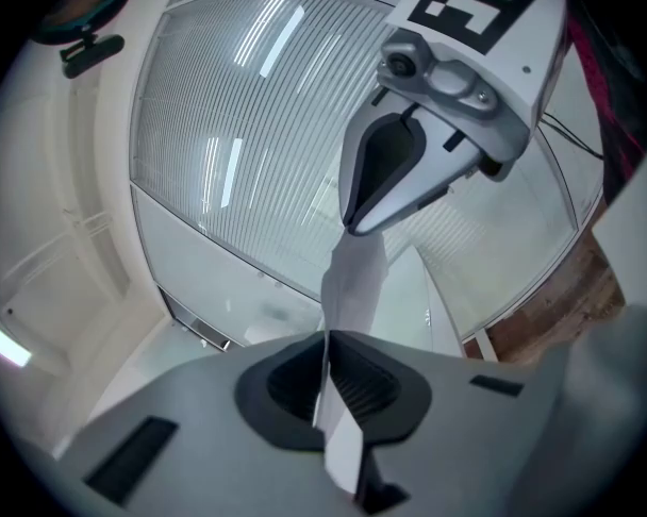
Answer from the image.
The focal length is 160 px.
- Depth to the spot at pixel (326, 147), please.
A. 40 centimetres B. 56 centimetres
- A
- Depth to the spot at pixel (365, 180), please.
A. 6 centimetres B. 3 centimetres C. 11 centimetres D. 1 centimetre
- C
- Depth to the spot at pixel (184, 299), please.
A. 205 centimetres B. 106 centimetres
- B
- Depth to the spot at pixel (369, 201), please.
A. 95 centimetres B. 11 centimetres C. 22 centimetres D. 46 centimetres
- B
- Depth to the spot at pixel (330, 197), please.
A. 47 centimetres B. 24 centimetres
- A
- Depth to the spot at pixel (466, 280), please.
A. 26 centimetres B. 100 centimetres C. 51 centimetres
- C
